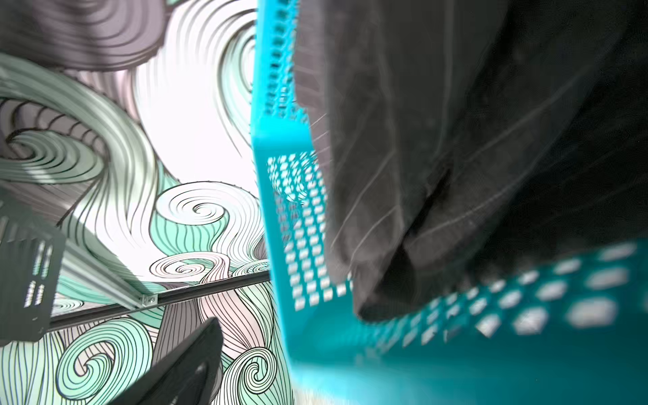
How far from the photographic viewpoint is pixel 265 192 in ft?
0.858

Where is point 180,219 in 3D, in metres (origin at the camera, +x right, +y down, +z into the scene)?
(-0.282, 0.035, 0.428)

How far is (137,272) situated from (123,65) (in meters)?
0.522

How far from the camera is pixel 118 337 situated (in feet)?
2.058

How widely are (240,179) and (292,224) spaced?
18.7cm

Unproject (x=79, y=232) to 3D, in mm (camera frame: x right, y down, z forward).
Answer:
(-416, 51, 377)

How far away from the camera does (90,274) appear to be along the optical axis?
0.468m

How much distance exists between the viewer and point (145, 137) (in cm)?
27.5

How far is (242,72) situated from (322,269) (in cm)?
21.0

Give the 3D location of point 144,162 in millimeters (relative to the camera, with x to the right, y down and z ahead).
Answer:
(-249, -46, 304)

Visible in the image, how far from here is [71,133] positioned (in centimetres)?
24.7

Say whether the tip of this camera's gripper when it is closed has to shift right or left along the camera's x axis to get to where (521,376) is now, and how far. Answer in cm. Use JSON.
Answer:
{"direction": "right", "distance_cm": 5.5}

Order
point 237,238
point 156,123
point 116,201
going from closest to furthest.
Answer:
point 156,123 → point 116,201 → point 237,238

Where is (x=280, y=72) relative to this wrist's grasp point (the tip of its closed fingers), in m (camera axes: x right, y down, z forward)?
(-0.050, -0.173, 0.138)

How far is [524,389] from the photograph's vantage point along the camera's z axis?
0.061 metres

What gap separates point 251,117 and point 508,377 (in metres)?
0.294

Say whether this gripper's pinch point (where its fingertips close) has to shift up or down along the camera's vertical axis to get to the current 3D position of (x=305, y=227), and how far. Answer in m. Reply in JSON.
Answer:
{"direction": "up", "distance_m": 0.023}

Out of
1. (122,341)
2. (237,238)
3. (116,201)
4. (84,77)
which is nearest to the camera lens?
(84,77)

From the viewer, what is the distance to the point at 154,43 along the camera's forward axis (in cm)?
20.2

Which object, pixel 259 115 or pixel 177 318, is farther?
pixel 177 318

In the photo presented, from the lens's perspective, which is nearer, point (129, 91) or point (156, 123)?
point (129, 91)

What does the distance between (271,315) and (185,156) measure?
0.655 m

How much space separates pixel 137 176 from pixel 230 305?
0.570 metres

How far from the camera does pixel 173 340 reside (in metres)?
0.666

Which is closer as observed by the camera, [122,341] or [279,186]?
[279,186]

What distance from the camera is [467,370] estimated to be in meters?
0.075

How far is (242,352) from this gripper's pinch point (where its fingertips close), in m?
0.793
